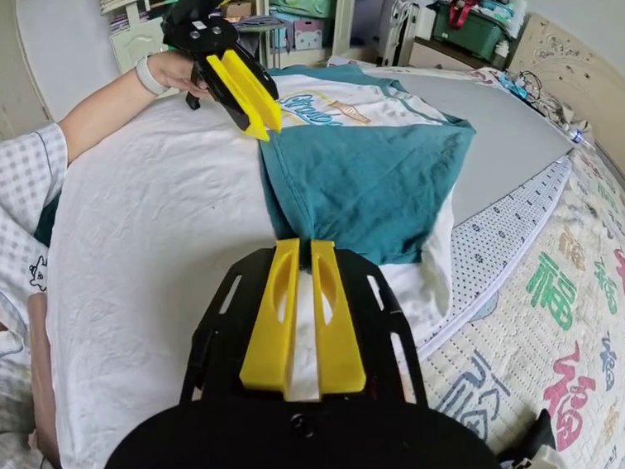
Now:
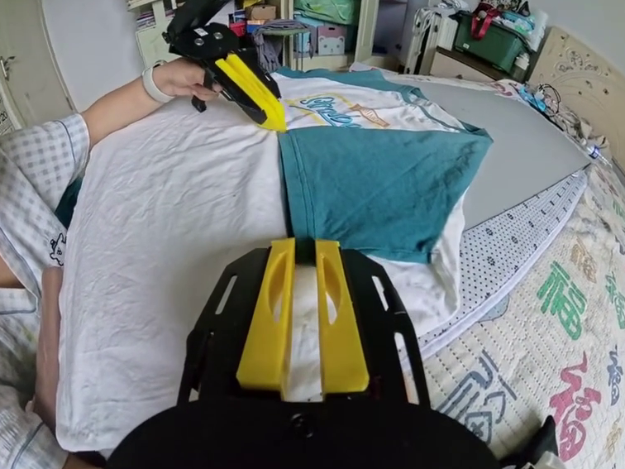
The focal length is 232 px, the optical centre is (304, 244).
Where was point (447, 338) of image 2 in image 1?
[438, 341]
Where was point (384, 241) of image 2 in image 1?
[373, 245]
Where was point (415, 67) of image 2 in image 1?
[393, 58]
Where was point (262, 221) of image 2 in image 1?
[243, 235]
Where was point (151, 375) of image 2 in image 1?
[144, 402]
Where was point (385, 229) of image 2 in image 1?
[375, 231]
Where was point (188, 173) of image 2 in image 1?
[165, 185]
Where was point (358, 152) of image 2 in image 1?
[339, 153]
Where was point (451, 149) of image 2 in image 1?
[435, 142]
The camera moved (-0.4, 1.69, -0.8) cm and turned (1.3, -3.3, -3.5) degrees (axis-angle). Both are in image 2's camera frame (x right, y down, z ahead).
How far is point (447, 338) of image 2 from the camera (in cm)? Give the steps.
In image 1: (438, 341)
Lens distortion: too large to triangulate
Estimated depth ≈ 20.2 cm
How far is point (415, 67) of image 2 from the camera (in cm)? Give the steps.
In image 1: (393, 58)
Lens distortion: too large to triangulate
Estimated depth ≈ 184.1 cm
